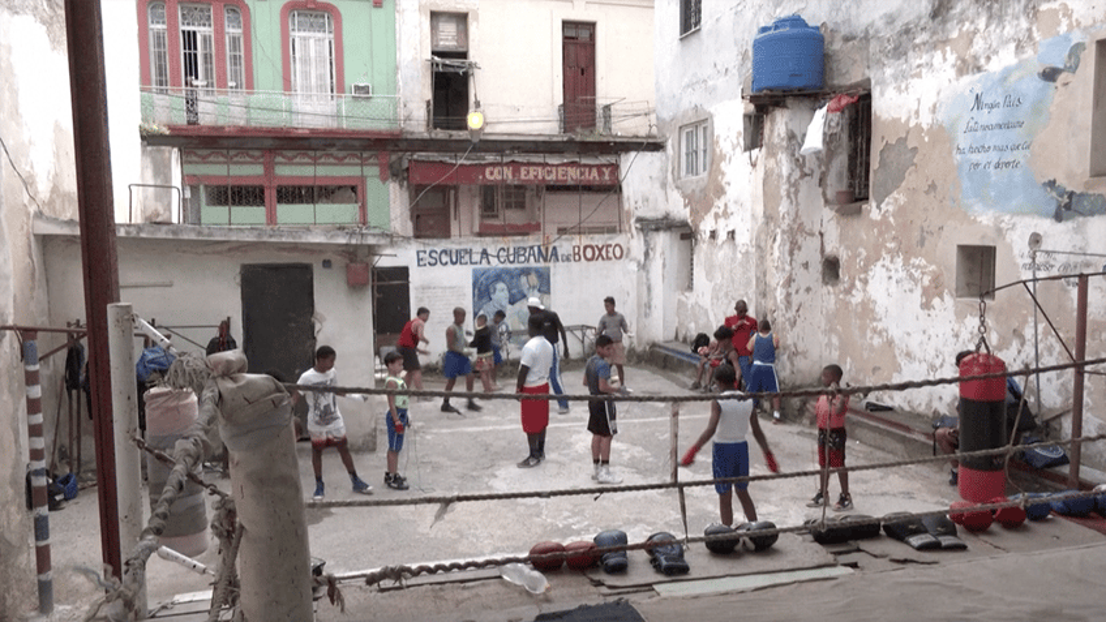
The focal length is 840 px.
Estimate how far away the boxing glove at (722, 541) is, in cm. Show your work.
Opposite edges: (705, 539), (740, 539)
Actual size ≈ 19.9 cm
Size in the image = 740 - 705 = 35 px
Distance from the camera = focal length × actual size / size in the image = 840 × 19.9 / 35 = 477.6 cm
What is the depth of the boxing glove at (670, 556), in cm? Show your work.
Opposite edges: (667, 532), (667, 575)
Actual size ≈ 23.9 cm
Size in the image = 575 - 532 = 43 px
Distance from the camera = focal length × actual size / size in the image = 840 × 23.9 / 43 = 466.9 cm
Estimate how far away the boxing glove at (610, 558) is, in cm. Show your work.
Opposite edges: (610, 529), (610, 574)
Actual size ≈ 24.9 cm
Size in the image = 574 - 529 = 45 px
Distance from the camera = focal length × actual size / size in the image = 840 × 24.9 / 45 = 464.8 cm
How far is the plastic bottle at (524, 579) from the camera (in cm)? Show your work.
Opposite edges: (499, 567), (547, 591)
Actual size ≈ 28.0 cm
Size in the image = √((547 - 499)² + (591 - 567)²) = 54 px
Distance from the camera = focal length × actual size / size in the image = 840 × 28.0 / 54 = 435.6 cm
